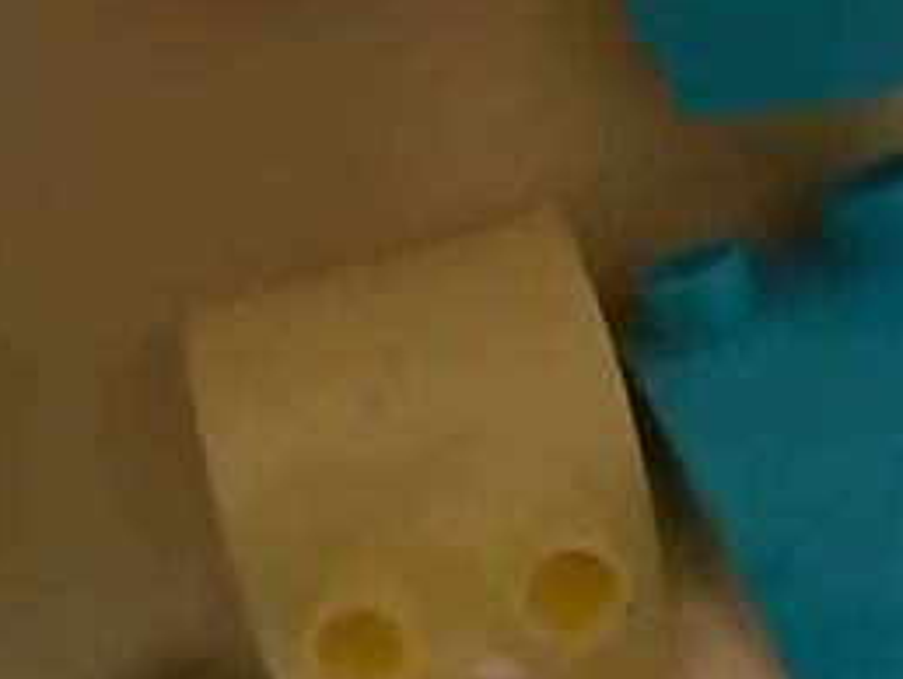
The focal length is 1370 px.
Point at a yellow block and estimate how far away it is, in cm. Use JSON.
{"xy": [442, 509], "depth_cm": 10.4}
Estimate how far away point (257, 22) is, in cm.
10.9
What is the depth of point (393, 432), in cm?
10.4
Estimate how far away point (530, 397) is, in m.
0.103
